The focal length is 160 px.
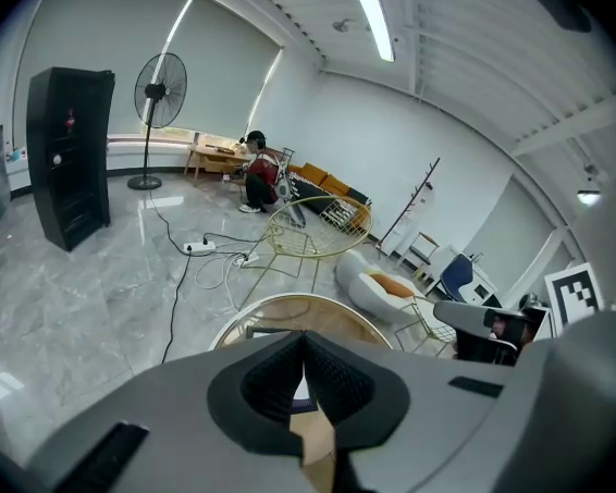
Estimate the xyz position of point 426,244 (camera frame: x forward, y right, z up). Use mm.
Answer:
(2395, 1929, 36)

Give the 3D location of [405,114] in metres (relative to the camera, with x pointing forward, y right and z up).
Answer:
(2.110, 1.653, 2.192)

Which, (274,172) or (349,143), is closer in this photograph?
(274,172)

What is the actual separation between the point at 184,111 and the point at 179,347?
9.078 ft

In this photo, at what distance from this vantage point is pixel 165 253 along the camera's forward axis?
2.898ft

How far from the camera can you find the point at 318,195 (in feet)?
8.567

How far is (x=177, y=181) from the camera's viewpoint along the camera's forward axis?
1702 mm

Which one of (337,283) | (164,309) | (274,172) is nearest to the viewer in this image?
(164,309)

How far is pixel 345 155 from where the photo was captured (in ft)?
9.103

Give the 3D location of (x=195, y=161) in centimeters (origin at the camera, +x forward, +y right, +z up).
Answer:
(195.8, -163.8, 125.9)

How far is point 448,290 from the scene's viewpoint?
5.107 feet

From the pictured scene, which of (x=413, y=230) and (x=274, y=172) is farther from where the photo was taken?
(x=413, y=230)

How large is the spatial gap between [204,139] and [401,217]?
3.247 metres

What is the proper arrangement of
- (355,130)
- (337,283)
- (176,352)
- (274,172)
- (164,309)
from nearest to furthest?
(176,352) < (164,309) < (337,283) < (274,172) < (355,130)

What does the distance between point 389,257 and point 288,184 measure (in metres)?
2.041

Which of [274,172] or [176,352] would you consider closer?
[176,352]

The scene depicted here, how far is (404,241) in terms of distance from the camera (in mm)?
2689

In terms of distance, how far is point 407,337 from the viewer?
4.063 feet

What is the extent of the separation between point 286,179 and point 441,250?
2.700 metres

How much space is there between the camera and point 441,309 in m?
0.169

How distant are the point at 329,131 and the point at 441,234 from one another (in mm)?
2729

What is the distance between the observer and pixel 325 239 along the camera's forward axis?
6.795 ft

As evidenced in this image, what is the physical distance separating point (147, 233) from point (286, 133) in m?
3.180
